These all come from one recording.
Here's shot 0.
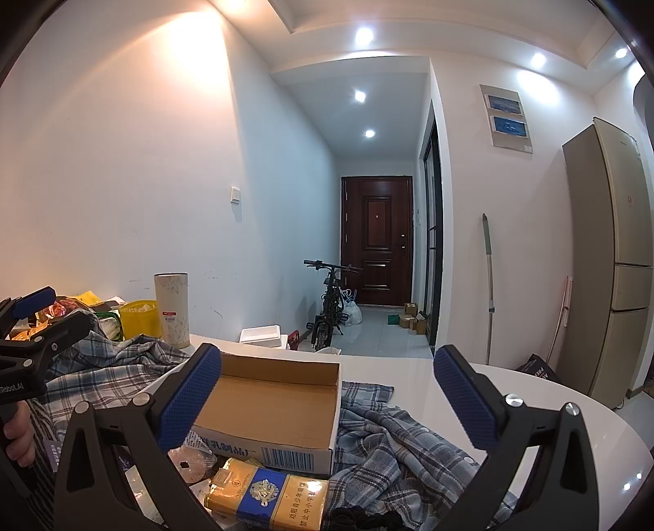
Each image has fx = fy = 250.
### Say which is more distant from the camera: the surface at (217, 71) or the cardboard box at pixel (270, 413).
surface at (217, 71)

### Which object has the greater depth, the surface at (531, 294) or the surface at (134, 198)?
surface at (531, 294)

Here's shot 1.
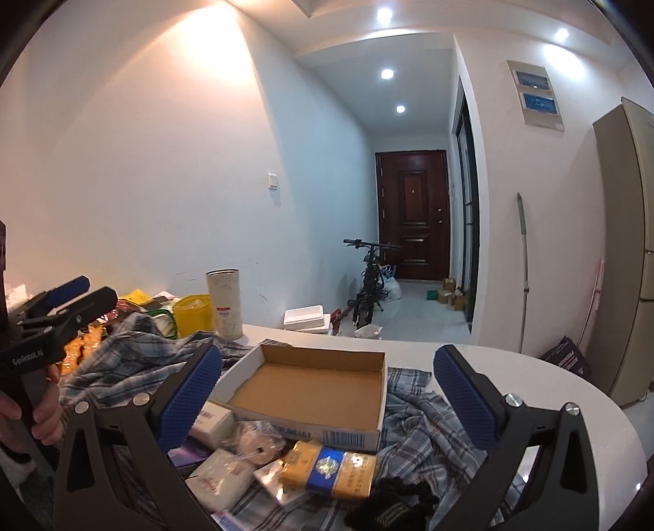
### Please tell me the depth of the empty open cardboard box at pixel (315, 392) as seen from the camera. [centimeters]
37

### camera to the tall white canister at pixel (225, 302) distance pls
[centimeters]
56

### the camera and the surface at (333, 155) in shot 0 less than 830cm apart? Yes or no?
Yes.

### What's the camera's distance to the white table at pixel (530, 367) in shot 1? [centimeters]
35

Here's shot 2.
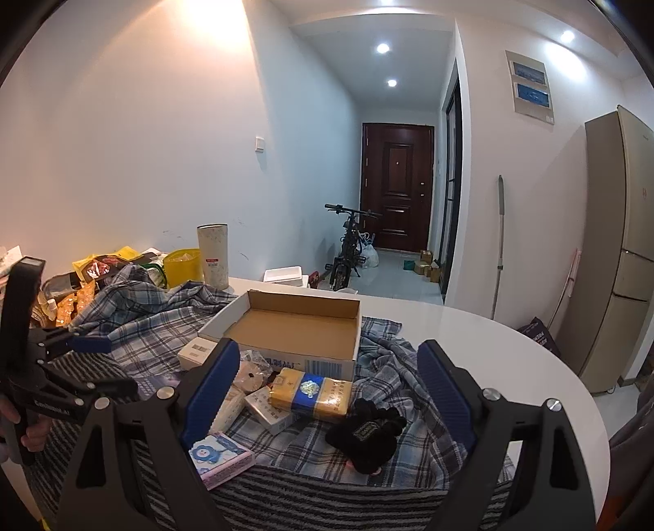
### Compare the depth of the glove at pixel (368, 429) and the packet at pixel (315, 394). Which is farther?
packet

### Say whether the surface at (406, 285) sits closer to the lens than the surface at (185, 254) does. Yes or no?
No.

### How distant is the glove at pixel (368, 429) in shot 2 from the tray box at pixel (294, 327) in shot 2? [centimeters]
27

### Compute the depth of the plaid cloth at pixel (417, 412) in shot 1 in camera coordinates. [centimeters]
28

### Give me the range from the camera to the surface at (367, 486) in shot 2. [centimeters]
16

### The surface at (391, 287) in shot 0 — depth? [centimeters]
412

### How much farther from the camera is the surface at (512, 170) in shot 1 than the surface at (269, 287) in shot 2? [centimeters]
41

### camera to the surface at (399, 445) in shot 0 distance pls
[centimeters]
21

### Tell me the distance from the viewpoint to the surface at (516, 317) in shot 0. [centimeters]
121

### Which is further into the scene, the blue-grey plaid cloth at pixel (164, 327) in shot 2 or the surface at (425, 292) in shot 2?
surface at (425, 292) in shot 2

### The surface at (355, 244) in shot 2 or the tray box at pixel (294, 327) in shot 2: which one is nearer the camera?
tray box at pixel (294, 327) in shot 2

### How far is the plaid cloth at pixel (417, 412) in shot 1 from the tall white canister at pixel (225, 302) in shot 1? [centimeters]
47

